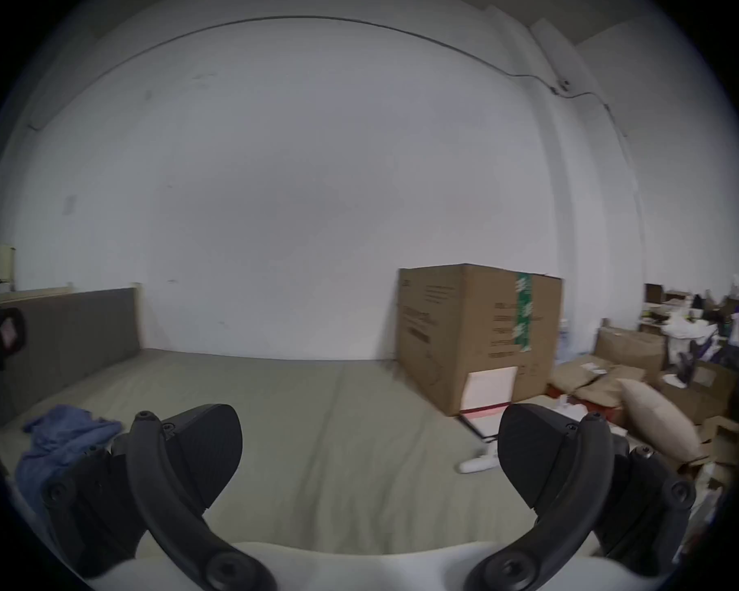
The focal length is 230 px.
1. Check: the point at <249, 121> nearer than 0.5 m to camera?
Nope
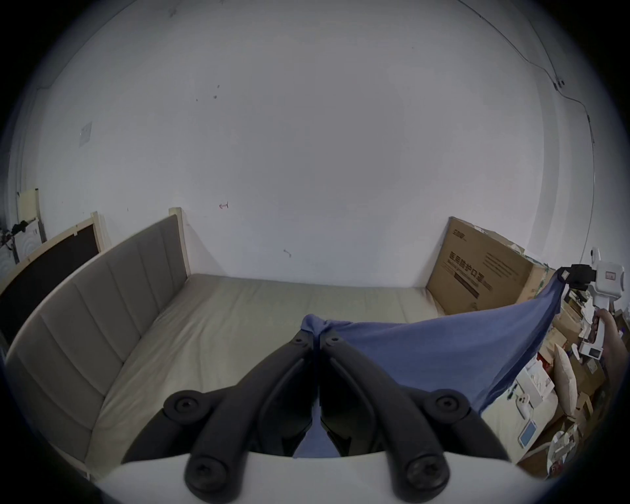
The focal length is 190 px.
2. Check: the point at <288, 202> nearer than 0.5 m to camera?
Nope
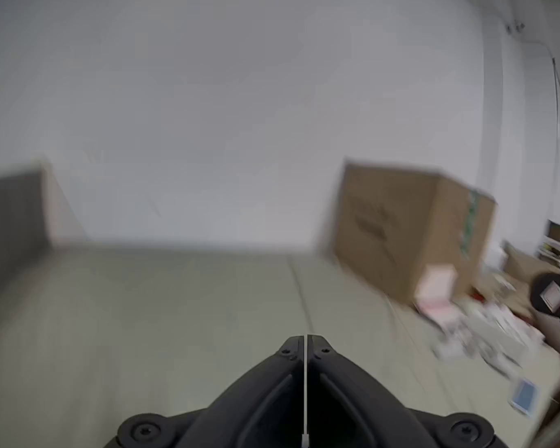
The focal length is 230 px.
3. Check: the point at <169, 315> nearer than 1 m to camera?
Yep
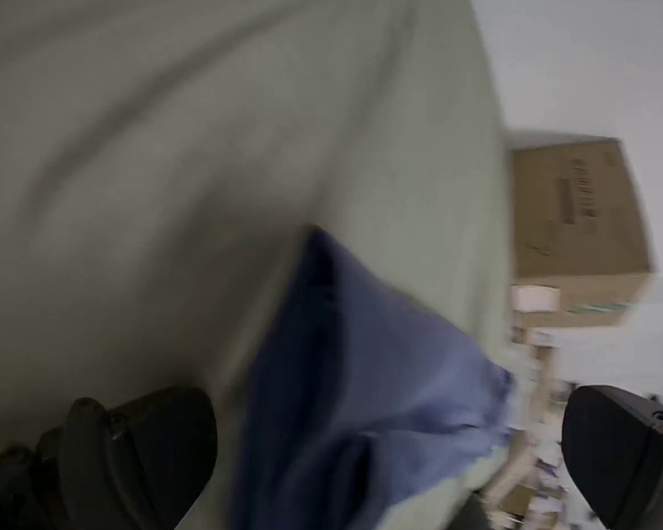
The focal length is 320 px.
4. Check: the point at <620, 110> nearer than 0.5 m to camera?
Nope
